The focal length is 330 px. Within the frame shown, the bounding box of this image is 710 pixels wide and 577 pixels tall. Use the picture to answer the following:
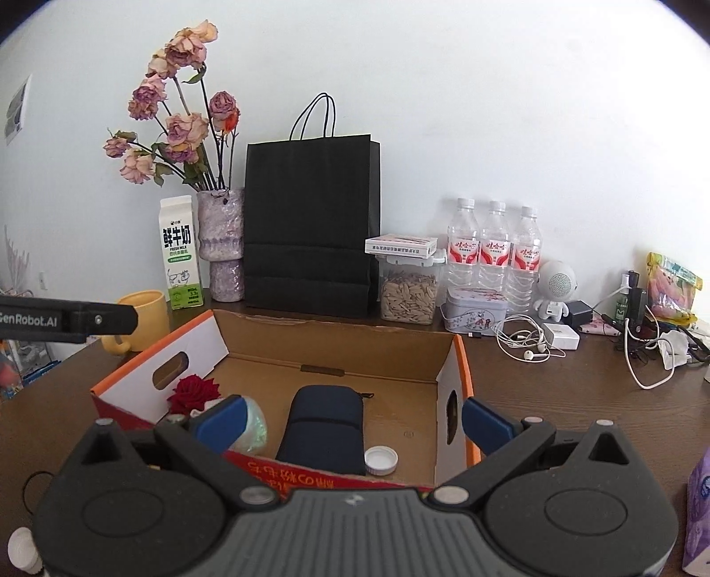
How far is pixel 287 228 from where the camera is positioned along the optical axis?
1.919ft

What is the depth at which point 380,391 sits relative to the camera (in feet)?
1.263

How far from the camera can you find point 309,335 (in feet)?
1.348

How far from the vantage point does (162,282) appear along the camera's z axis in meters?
0.836

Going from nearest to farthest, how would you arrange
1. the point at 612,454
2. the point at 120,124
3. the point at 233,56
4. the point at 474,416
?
the point at 612,454 → the point at 474,416 → the point at 233,56 → the point at 120,124

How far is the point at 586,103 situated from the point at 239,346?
0.804 meters

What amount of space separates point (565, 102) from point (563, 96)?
13 mm

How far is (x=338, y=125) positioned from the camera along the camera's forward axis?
0.591 m

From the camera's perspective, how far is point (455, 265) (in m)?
0.589

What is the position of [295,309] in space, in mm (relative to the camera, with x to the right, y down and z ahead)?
(-116, -21, 632)

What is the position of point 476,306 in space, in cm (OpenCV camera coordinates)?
(20.2, -2.4, 53.0)

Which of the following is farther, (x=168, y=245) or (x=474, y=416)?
(x=168, y=245)

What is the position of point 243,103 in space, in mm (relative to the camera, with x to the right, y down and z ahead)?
(-258, -498, 607)

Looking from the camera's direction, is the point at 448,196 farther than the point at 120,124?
No

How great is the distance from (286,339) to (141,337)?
252 mm

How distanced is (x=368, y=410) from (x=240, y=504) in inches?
12.21

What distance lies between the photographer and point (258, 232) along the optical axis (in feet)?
1.973

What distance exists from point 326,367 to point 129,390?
244 mm

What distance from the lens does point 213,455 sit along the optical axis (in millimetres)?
68

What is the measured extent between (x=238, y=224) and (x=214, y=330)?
281mm

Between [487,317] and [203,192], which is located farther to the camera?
[203,192]

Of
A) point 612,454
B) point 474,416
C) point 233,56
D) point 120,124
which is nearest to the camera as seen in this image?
point 612,454

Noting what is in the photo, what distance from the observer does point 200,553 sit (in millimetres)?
37
